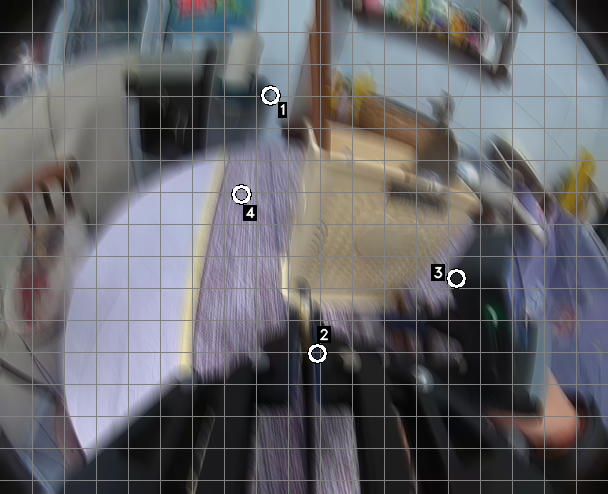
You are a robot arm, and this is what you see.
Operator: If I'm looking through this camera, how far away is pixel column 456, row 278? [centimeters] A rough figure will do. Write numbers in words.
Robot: nine centimetres
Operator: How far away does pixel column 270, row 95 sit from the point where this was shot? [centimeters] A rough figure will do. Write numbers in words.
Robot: sixty-six centimetres
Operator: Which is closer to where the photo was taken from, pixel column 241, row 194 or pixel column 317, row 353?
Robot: pixel column 317, row 353
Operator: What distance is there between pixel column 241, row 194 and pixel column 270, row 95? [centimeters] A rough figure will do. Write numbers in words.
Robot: fifty-seven centimetres
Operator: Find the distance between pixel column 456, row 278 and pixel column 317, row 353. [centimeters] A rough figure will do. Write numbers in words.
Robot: seven centimetres
